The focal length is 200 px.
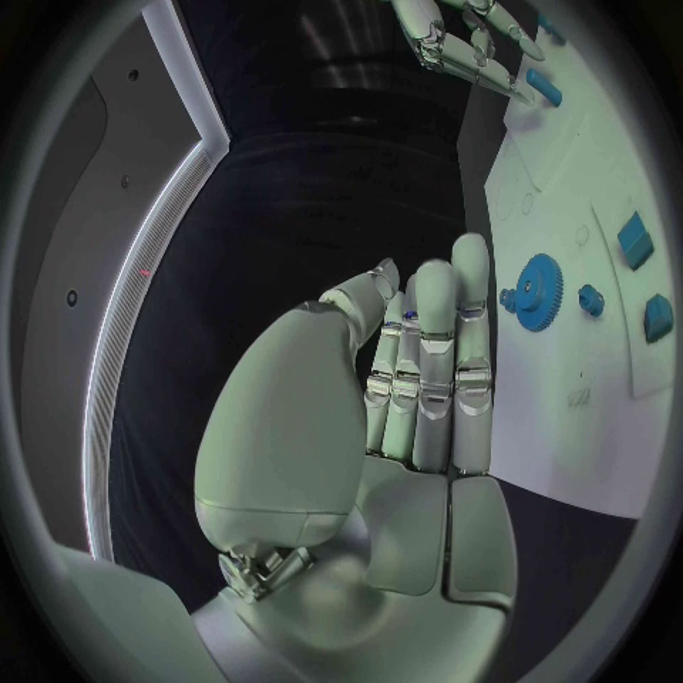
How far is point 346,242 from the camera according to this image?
0.72 m

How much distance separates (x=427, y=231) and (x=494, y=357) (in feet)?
2.06

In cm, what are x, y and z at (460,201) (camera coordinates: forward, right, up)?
(71.0, 52.6, 51.8)

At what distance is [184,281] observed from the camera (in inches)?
30.25

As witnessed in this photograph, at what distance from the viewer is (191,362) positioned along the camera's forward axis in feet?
2.27

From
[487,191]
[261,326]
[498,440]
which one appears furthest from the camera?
[261,326]

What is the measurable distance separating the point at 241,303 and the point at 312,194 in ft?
1.62

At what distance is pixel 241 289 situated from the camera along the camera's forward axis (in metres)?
0.73

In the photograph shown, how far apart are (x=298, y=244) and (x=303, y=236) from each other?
34 millimetres

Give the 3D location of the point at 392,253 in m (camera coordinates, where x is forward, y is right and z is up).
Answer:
(0.694, 0.176, 0.268)

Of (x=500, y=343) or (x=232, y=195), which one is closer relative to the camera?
(x=500, y=343)

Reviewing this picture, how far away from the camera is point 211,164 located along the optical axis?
88.9 centimetres

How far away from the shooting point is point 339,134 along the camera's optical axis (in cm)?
82.9

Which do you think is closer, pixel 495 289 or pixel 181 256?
pixel 495 289

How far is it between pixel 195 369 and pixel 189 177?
991 mm

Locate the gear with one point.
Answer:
[539, 292]

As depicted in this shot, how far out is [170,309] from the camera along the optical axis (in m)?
0.74

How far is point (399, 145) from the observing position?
0.78 metres
